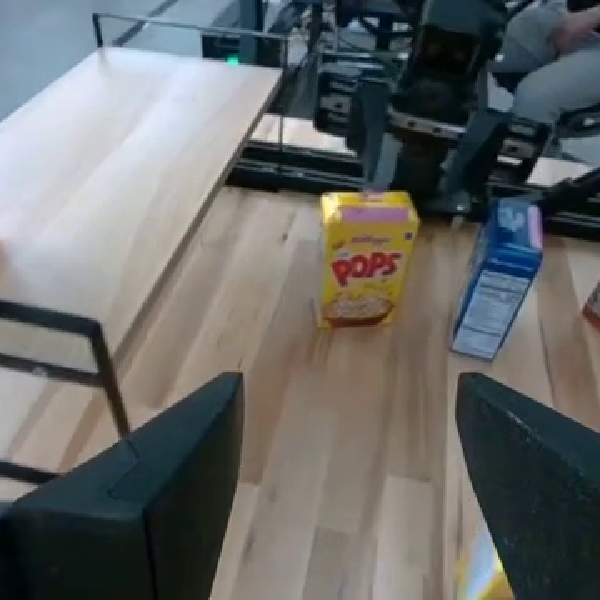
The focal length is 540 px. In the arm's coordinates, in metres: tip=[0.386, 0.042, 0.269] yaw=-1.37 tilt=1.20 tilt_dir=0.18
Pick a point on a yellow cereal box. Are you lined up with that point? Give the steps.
Yellow cereal box: at (369, 219)
Going straight down, the gripper lands: below the image
Error right in the image ≈ 0.042 m
Error up in the image ≈ 0.291 m
Image right, in the arm's axes = (cos(yaw), sin(yaw)) = (cos(-1.37), sin(-1.37)) = (0.199, -0.980)
Image up, in the arm's axes = (-sin(yaw), cos(yaw)) = (0.980, 0.199)
Move = error right × image right + error up × image up = 0.042 × (0.199, -0.980) + 0.291 × (0.980, 0.199) = (0.294, 0.017) m
Goal = tip + move = (0.386, 0.042) + (0.294, 0.017) = (0.680, 0.059) m
Length of the move = √(0.294² + 0.017²) = 0.294 m
Lined up (within 0.02 m)? 0.294 ≥ 0.02, so no
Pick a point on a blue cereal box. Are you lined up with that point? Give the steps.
Blue cereal box: at (507, 255)
Going straight down, the gripper lands: below the image
Error right in the image ≈ 0.146 m
Error up in the image ≈ 0.261 m
Image right, in the arm's axes = (cos(yaw), sin(yaw)) = (cos(-1.37), sin(-1.37)) = (0.199, -0.980)
Image up, in the arm's axes = (-sin(yaw), cos(yaw)) = (0.980, 0.199)
Move = error right × image right + error up × image up = 0.146 × (0.199, -0.980) + 0.261 × (0.980, 0.199) = (0.285, -0.091) m
Goal = tip + move = (0.386, 0.042) + (0.285, -0.091) = (0.671, -0.049) m
Length of the move = √(0.285² + (-0.091)²) = 0.299 m
Lined up (within 0.02 m)? 0.299 ≥ 0.02, so no
